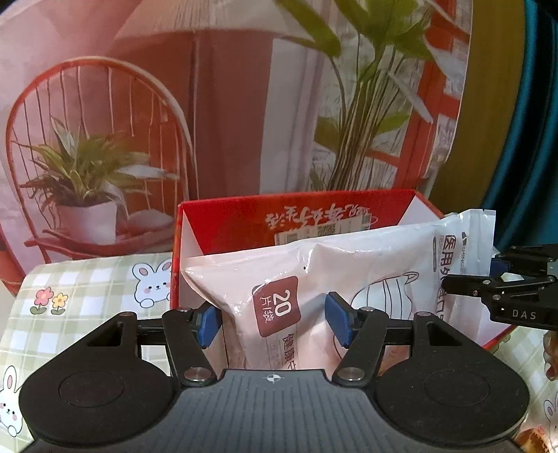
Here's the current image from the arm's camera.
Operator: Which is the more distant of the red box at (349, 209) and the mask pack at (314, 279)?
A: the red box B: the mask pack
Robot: A
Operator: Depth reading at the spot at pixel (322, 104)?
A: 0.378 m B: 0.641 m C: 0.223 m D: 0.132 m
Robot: A
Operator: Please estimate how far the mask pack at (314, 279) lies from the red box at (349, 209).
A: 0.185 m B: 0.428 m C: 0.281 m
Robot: A
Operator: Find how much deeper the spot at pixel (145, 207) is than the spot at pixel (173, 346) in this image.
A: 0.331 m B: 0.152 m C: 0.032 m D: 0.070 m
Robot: A
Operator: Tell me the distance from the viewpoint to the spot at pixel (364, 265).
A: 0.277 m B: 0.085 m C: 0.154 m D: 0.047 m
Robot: C
